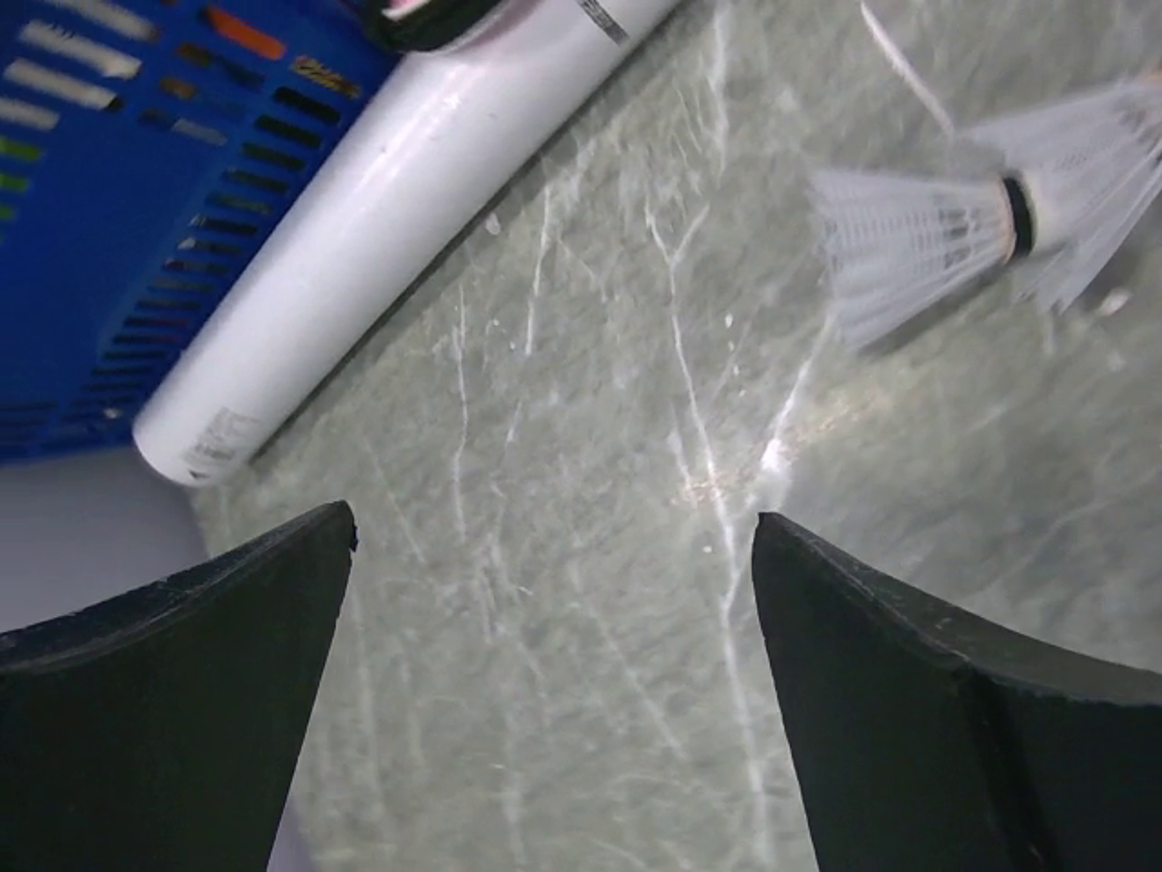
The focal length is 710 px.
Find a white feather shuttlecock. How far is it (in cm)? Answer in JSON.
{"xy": [905, 240], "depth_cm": 21.8}
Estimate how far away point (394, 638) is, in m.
0.404
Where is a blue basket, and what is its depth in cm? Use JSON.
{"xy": [147, 182], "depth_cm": 30.2}
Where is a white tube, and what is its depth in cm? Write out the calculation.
Location: (458, 118)
Endpoints: (332, 156), (437, 254)
Span in the image = sqrt((437 - 332)**2 + (254 - 156)**2) = 144 px
Physical span ~ 6.3 cm
Distance from the camera = focal length * physical span / span in the image = 710 * 6.3 / 144 = 31.1 cm
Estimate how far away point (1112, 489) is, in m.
0.224
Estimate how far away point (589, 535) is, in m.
0.331
